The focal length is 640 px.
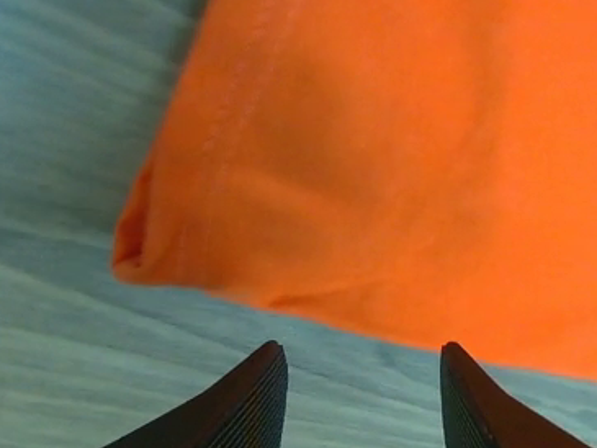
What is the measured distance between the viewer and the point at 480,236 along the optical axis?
19.3 cm

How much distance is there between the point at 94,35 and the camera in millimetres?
141

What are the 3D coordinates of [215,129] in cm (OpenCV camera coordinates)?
(-1.9, -2.2, 15.7)

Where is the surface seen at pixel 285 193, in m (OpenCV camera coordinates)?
(-0.003, -0.008, 0.171)

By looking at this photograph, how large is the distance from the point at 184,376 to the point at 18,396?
45 mm

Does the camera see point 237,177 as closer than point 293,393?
Yes

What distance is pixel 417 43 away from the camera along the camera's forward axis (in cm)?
15.6

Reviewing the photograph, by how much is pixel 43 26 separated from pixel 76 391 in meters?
0.102

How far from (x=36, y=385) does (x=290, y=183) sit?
0.299ft

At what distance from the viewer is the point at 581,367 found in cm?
24.3

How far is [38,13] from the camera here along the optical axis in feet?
0.451

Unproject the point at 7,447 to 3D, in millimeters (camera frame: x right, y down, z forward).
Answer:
(-85, 66, 195)

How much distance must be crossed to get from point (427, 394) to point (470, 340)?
0.029m

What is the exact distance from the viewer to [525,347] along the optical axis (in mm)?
227

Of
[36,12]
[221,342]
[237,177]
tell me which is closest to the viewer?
[36,12]

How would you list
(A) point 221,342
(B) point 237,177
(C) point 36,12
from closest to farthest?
(C) point 36,12
(B) point 237,177
(A) point 221,342

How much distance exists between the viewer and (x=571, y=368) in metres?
0.242

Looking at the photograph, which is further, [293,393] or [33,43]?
[293,393]

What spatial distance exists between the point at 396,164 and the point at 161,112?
6.1cm

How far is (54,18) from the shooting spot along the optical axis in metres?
0.139

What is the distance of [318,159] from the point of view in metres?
0.168

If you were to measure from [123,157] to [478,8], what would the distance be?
0.091 m

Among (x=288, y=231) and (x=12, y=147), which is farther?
(x=288, y=231)
